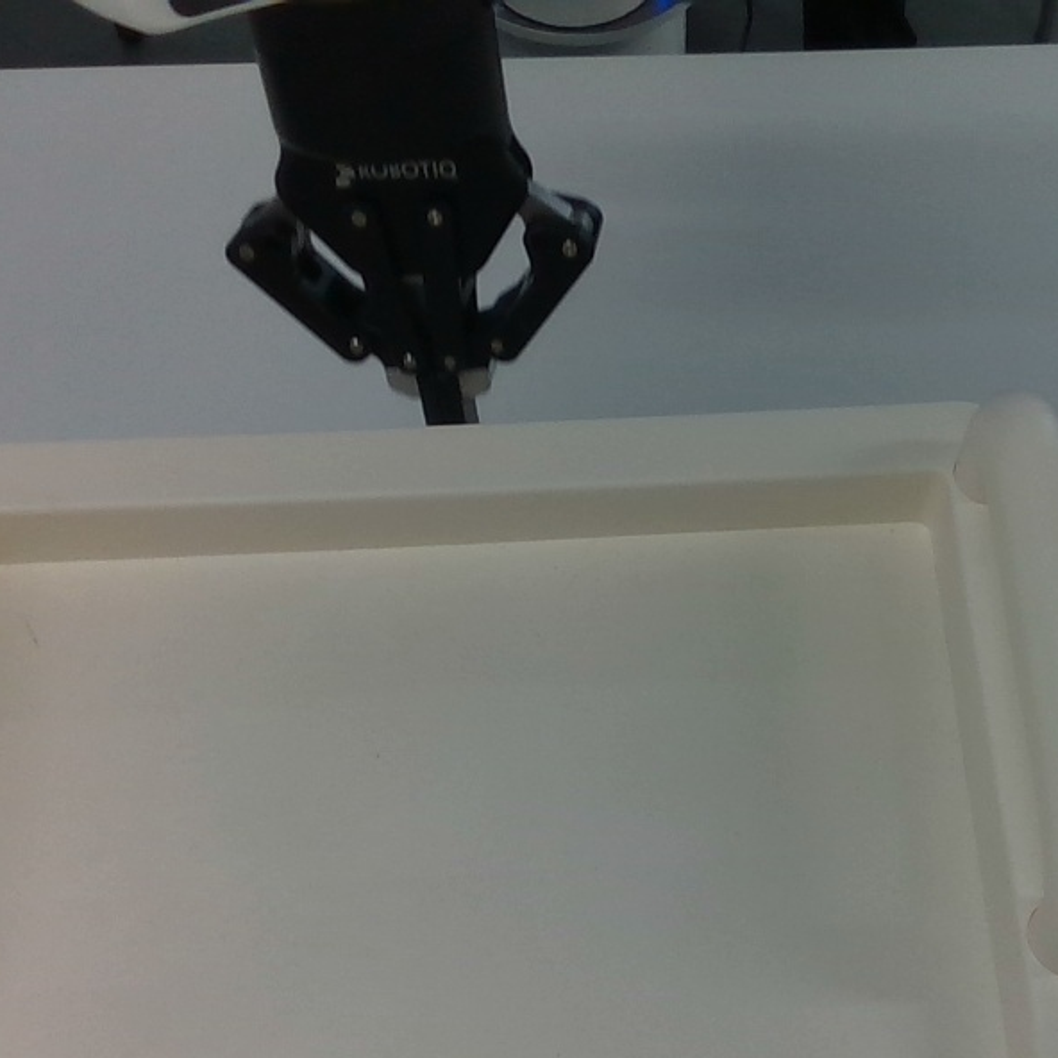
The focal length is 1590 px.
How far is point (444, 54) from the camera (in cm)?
47.3
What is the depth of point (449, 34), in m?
0.47
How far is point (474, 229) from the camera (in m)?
0.53
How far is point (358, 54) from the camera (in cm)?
46.3
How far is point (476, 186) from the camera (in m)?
0.52
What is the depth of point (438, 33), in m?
0.47
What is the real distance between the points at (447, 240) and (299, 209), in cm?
5.2
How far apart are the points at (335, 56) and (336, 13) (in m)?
0.01
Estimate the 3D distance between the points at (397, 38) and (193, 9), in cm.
6.1
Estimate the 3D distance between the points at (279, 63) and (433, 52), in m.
0.05
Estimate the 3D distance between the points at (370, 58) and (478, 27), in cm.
3.5
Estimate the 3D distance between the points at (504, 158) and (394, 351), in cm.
8.5
